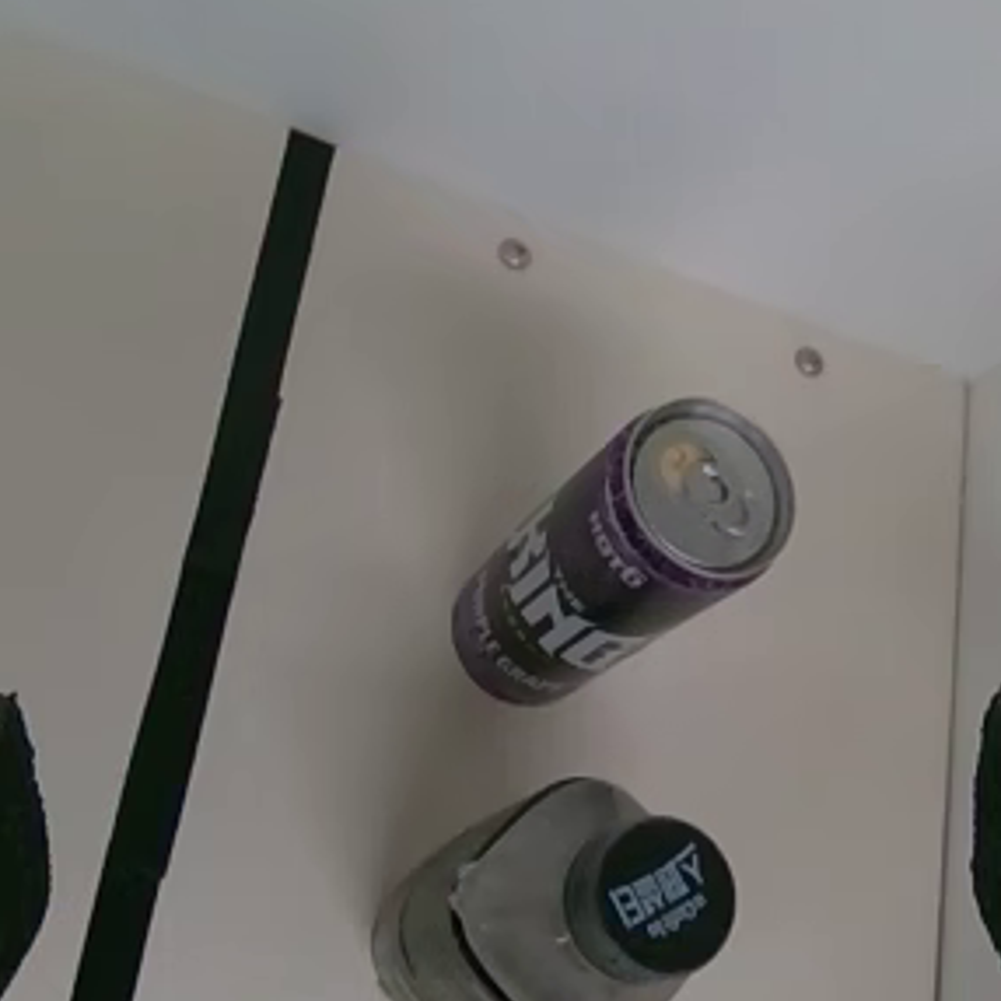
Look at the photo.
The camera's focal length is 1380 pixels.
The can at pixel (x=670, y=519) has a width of 5.2 centimetres.
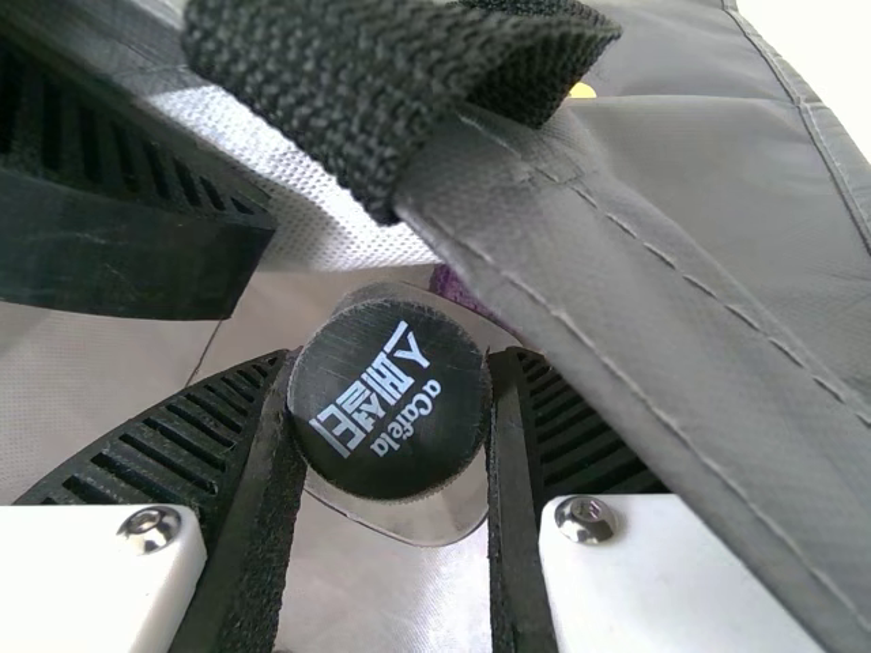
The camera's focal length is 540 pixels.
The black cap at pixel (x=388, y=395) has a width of 3.7 centimetres.
